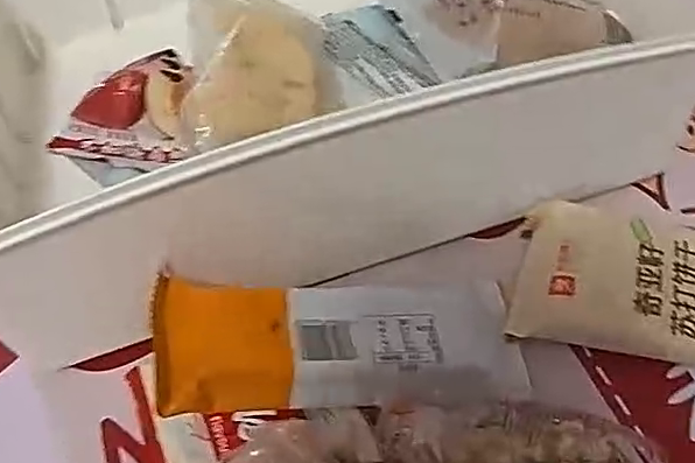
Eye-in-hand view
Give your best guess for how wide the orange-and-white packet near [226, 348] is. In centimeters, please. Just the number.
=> 3.9
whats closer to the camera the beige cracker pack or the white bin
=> white bin
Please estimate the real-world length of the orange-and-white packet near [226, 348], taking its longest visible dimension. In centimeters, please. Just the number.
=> 11.9
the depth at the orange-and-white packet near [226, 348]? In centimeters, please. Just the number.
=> 21.6
